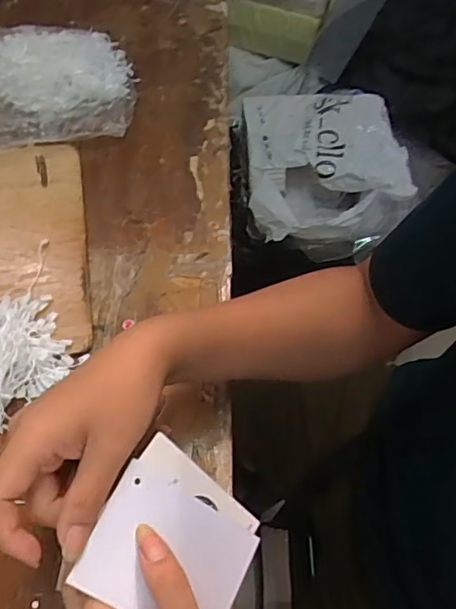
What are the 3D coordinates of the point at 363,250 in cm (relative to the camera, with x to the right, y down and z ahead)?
(22.3, -8.9, 88.8)

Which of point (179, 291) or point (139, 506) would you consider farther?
point (179, 291)

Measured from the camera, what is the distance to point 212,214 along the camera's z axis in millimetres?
527

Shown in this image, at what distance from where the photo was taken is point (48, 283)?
18.48 inches

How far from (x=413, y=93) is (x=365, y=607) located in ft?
3.32

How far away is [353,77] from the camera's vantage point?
3.786 ft

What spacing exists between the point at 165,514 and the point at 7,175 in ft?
1.25

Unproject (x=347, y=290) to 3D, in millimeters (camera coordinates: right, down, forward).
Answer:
(91, -11, 415)

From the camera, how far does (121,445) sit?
29.8 centimetres

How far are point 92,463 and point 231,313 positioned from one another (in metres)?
0.14

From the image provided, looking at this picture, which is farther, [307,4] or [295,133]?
[307,4]

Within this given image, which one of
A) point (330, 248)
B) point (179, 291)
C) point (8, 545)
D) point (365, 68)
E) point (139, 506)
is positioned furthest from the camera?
point (365, 68)

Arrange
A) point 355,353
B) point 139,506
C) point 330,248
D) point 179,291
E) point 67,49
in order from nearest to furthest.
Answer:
point 139,506 < point 355,353 < point 179,291 < point 67,49 < point 330,248

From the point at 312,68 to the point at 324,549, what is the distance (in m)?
0.95

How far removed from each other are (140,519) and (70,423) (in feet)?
0.24

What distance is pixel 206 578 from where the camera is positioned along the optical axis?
324 millimetres

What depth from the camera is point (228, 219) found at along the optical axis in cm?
52.2

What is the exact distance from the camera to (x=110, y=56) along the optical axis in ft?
2.05

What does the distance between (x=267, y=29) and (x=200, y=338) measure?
105.1 cm

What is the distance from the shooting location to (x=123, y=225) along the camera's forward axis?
521 mm

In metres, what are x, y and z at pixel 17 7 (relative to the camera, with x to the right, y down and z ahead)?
(-0.276, -0.389, 0.701)

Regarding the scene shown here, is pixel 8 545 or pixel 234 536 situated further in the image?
pixel 234 536

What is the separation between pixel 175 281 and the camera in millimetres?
485
